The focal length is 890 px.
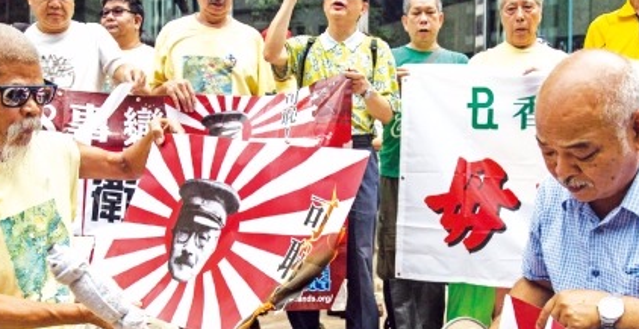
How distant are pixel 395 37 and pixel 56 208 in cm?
746

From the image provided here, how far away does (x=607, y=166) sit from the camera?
75.7 inches

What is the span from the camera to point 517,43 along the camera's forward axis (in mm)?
4264

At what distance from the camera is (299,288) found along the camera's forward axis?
2.73m

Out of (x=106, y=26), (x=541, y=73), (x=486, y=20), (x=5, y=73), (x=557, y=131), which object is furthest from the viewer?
(x=486, y=20)

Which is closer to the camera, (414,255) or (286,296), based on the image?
(286,296)

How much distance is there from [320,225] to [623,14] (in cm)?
242

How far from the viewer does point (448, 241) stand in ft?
13.5

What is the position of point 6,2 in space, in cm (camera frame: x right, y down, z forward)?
(-377, -195, 1085)

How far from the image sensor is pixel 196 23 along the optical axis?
4.28 metres

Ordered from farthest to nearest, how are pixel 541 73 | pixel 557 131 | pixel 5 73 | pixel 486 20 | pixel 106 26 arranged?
pixel 486 20, pixel 106 26, pixel 541 73, pixel 5 73, pixel 557 131

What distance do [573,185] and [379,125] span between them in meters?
2.42

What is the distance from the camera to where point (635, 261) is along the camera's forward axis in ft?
6.47

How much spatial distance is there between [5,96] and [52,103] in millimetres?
1959

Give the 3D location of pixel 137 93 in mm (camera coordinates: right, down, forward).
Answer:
(-856, -334, 4200)

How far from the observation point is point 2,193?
242cm

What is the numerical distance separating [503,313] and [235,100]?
2.21 metres

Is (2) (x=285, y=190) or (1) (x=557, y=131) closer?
(1) (x=557, y=131)

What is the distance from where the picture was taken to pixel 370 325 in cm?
410

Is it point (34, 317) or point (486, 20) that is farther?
point (486, 20)

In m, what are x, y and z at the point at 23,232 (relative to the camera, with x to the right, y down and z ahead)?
(-0.81, 0.19, 2.43)

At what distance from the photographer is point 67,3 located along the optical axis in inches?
173

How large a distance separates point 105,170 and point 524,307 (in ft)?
4.95
